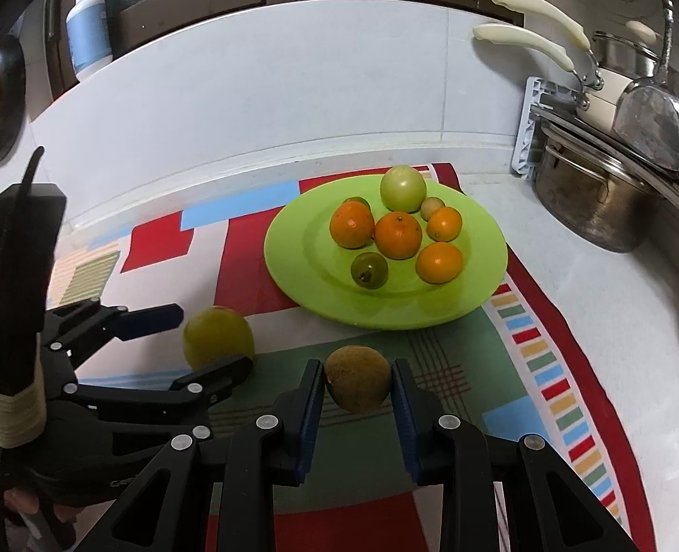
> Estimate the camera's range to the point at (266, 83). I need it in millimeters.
About 273 millimeters.
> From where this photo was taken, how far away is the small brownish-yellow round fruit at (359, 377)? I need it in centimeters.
About 10 centimeters.
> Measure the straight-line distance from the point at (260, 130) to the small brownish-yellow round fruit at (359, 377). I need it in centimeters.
About 32 centimeters.
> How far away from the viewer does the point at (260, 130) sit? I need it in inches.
About 12 inches.
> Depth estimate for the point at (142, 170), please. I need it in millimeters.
About 304 millimeters.
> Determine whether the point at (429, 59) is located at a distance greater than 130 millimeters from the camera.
Yes.
